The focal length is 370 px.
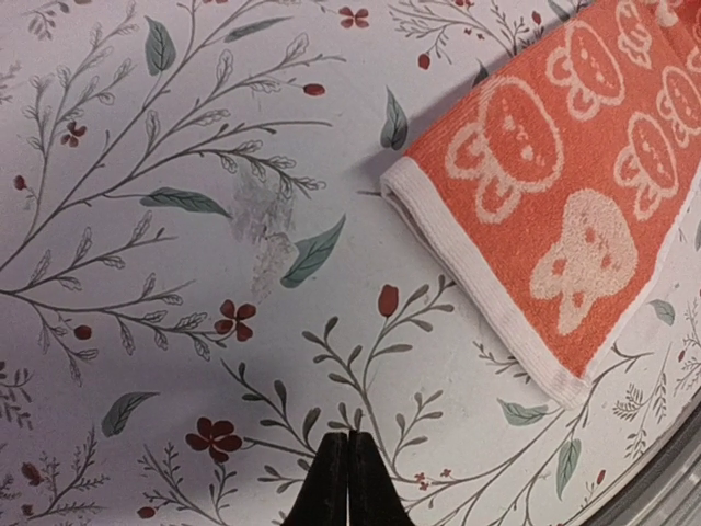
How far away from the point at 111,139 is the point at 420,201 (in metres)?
0.12

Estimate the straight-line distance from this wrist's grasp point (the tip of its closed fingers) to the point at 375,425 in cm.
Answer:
3.8

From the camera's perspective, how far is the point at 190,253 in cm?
12.4

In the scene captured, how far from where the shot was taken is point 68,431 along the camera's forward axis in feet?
0.36

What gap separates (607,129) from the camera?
0.483ft

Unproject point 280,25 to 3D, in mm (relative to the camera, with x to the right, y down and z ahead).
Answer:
(-28, -97, 134)

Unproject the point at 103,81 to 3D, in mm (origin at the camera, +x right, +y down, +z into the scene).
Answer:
(-103, -74, 122)

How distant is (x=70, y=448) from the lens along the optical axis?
111mm

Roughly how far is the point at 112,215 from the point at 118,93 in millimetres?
52

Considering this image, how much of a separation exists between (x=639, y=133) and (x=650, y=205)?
4.0 centimetres

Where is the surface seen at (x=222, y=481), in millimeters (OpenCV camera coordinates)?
(-47, 85, 119)

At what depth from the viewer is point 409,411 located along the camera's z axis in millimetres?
131

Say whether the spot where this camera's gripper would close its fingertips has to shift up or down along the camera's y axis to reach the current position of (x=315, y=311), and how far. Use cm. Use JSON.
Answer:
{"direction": "up", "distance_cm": 3.3}

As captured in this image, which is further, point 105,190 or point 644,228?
point 644,228

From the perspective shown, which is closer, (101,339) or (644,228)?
(101,339)

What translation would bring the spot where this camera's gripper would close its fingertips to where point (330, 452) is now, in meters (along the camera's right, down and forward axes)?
(-0.004, -0.006, -0.014)

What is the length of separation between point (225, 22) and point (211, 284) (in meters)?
0.11

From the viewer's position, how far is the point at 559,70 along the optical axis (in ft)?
0.47

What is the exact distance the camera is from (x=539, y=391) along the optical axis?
139 millimetres

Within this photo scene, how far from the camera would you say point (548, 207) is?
0.14m

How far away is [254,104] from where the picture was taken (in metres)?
0.13

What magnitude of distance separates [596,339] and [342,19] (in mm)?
178

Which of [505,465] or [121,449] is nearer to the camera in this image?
[121,449]

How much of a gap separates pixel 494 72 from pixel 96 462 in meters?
0.23

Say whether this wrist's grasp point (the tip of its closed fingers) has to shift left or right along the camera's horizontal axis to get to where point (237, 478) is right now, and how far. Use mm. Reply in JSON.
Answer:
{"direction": "left", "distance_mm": 42}
